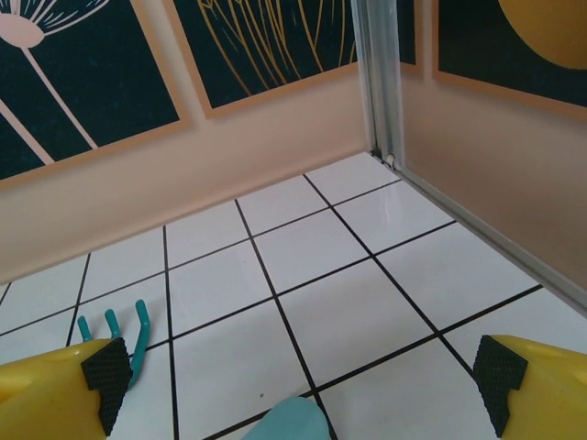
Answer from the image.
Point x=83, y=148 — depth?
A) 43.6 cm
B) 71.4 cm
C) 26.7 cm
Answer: A
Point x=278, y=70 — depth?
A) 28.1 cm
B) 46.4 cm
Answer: B
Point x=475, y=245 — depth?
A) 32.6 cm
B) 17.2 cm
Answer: A
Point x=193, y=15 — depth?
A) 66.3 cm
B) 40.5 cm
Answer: B
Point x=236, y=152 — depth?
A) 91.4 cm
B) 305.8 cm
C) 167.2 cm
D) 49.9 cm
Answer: D
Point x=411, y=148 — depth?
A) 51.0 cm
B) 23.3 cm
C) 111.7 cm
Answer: A
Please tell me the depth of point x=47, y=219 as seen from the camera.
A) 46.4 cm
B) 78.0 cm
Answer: A
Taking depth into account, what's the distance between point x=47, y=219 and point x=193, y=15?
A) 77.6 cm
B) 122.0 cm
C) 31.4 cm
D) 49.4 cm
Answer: C
